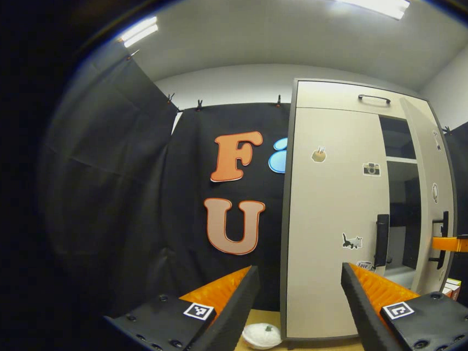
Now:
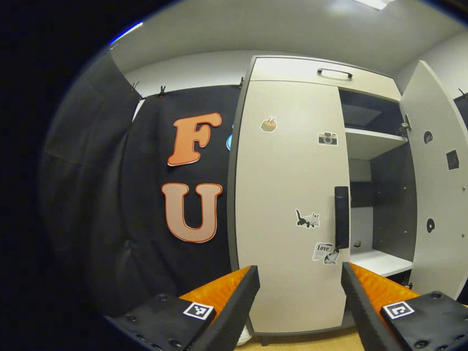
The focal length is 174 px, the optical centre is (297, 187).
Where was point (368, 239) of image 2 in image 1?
[399, 256]
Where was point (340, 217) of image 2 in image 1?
[381, 240]
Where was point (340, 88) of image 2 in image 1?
[381, 116]
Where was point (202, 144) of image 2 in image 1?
[244, 162]
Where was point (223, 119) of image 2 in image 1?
[264, 138]
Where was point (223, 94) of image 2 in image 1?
[262, 113]
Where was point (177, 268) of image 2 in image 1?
[212, 276]
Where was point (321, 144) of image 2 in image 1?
[366, 174]
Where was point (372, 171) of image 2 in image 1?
[406, 193]
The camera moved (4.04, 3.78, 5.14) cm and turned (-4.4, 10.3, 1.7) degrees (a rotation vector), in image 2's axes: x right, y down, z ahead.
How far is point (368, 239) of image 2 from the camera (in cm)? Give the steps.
Same point in image 1: (399, 256)
Lens distortion: too large to triangulate
Depth ≈ 70.0 cm
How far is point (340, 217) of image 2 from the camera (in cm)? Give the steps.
Same point in image 1: (381, 240)
Lens distortion: too large to triangulate
Depth ≈ 33.9 cm
